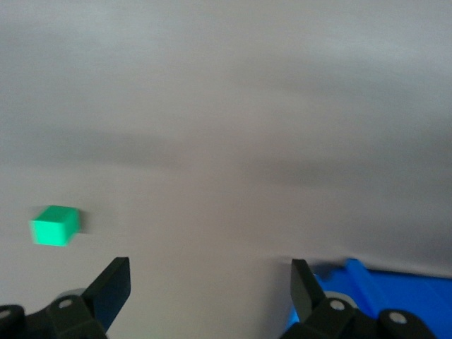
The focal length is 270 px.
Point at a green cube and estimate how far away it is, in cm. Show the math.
Location: (55, 226)
Opposite edges: (55, 205), (55, 246)
Apparent size = 246 − 205 = 41 px
Real size ≈ 5.0 cm
Depth = focal length × real size / apparent size = 270 × 5.0 / 41 = 32.9 cm
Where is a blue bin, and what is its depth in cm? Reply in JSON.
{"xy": [388, 294], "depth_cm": 34.5}
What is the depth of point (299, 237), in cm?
35.8
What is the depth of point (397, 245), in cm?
36.0
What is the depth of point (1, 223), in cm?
35.9
